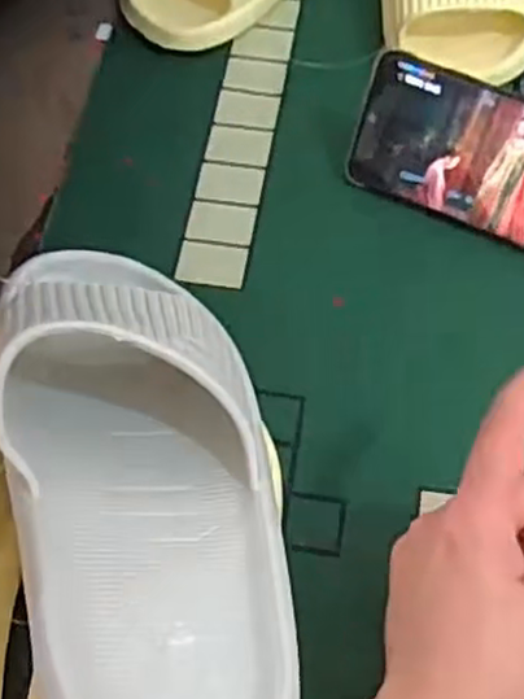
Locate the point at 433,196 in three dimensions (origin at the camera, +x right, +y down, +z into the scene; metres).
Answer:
(0.102, -0.089, 0.547)

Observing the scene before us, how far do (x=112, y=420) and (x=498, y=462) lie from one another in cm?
15.9

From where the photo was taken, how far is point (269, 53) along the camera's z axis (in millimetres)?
638

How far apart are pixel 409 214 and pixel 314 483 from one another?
0.193 m

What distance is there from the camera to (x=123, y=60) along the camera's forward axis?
637mm

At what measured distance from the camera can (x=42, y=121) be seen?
62.5 cm

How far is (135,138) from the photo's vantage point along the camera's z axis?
60.0 cm

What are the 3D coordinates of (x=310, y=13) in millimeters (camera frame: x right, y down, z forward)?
(35, -228, 659)

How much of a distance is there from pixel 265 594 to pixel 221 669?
0.037 m

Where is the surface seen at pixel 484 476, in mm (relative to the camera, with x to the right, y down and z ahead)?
(83, 47, 329)

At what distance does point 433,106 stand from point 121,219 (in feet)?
0.631

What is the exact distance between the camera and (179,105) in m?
0.611

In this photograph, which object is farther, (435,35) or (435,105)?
(435,35)

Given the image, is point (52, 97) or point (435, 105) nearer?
point (435, 105)

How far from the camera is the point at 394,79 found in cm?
53.4

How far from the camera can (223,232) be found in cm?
55.4

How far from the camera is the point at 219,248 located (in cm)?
54.4

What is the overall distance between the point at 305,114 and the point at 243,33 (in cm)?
9.3

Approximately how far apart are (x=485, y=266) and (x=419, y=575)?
0.260 m

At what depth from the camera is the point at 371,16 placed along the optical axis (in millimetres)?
648
